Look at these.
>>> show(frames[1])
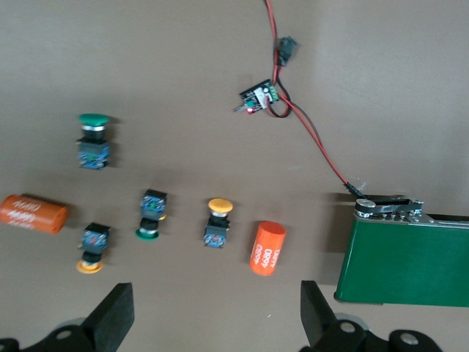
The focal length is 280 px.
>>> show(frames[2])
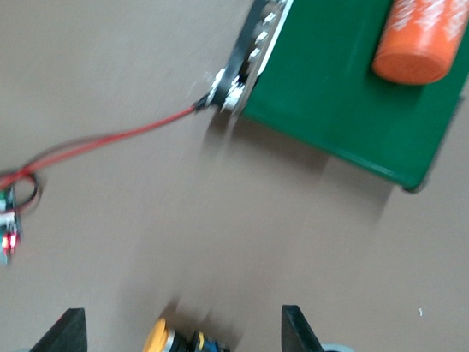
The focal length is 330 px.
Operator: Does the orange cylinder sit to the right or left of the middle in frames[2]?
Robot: Right.
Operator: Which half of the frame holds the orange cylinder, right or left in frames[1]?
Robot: Left.
